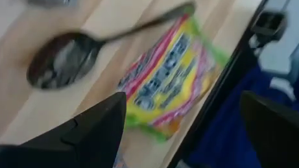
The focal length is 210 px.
From the fingertips, the distance to the dark spoon at (66, 61) comes to 108 mm.
